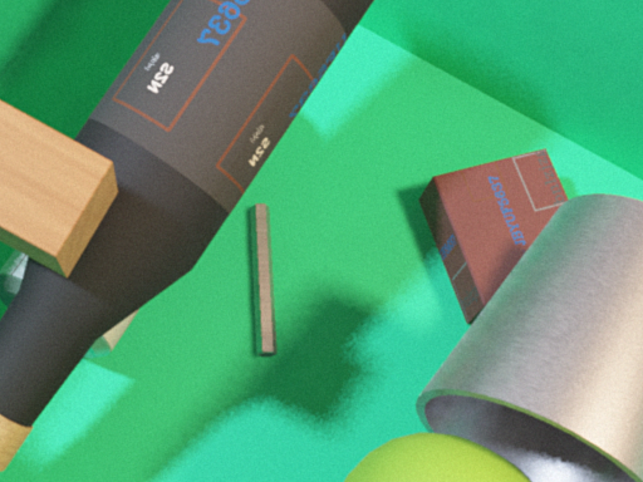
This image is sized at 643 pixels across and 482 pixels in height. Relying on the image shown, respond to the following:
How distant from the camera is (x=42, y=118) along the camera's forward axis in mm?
468

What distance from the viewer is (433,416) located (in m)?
0.34

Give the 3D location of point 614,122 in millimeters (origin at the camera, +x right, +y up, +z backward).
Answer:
(129, 52, -479)

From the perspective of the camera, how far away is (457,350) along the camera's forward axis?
0.32 metres

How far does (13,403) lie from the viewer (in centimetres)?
35.0

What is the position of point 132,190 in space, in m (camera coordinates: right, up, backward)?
(-0.061, 0.016, -0.343)

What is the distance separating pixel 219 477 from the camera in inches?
16.68

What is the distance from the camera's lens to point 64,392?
0.43 metres

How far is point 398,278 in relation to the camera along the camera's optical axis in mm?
467

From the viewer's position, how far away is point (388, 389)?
448mm

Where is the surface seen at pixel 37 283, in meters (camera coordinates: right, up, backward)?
(-0.095, -0.014, -0.352)

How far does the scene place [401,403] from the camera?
447mm
